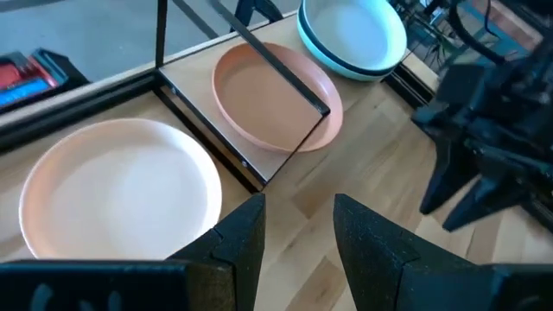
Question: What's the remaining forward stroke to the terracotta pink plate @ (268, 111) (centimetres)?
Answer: 28

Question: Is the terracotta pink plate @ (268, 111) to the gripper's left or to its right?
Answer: left

